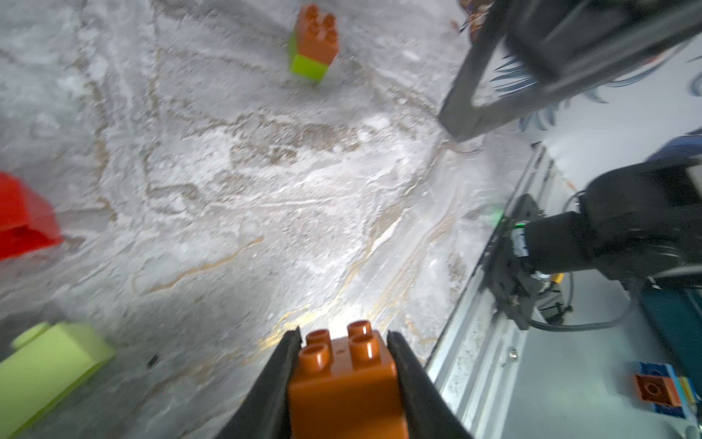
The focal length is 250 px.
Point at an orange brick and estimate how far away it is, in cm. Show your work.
Pixel: (342, 386)
Edge pixels: (288, 392), (397, 378)
Apparent size = sqrt((397 - 288)^2 + (392 - 378)^2) = 110 px
True size: about 3.0 cm
Depth = focal length * true size / apparent size = 250 * 3.0 / 110 = 6.8 cm
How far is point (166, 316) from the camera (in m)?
0.126
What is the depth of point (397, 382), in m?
0.069
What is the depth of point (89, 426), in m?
0.104
